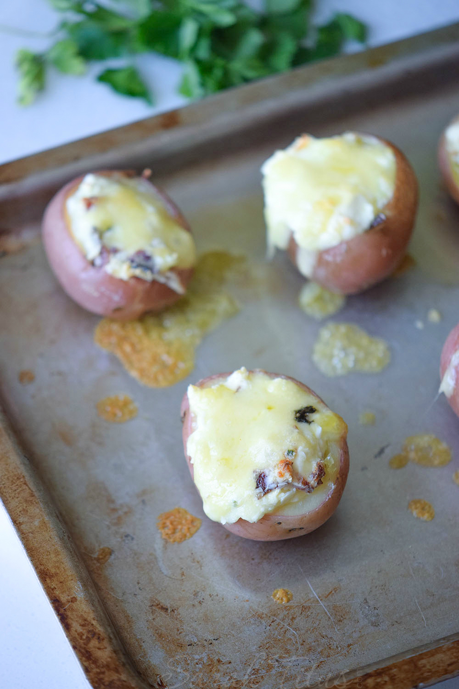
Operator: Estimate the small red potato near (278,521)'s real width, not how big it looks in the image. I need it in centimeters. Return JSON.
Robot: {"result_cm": 4.8}
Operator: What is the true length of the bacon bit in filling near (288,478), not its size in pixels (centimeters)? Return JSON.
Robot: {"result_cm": 2.0}
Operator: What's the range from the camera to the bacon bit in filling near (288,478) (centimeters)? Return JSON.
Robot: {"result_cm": 29.8}
